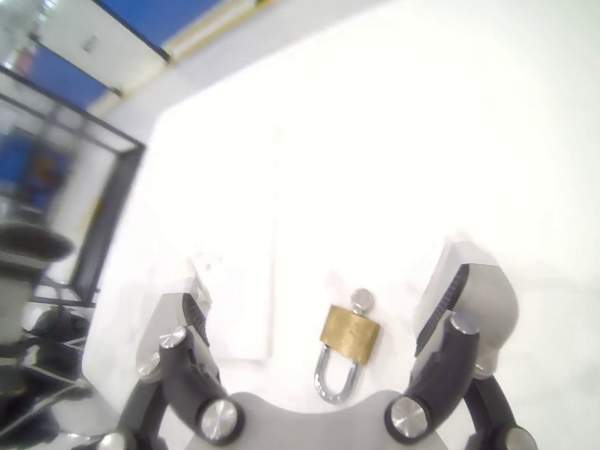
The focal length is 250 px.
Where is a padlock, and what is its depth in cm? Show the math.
Location: (347, 333)
Edge pixels: (327, 401), (364, 289)
Span in pixels = sqrt((364 - 327)^2 + (401 - 289)^2) = 118 px
Physical span: about 10.1 cm
Depth = focal length * physical span / span in pixels = 250 * 10.1 / 118 = 21.4 cm
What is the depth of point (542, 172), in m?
0.172
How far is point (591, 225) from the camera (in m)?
0.150
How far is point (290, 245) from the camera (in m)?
0.273
